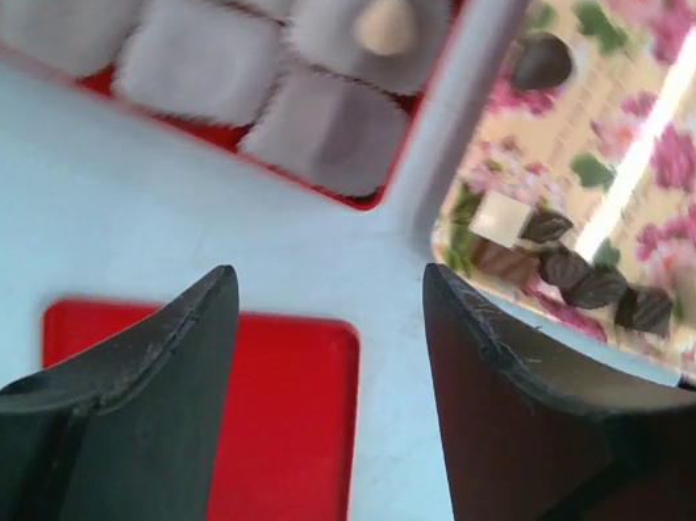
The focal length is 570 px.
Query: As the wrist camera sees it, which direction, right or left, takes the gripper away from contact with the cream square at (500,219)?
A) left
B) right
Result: A
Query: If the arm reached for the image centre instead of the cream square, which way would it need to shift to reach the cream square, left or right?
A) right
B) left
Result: A
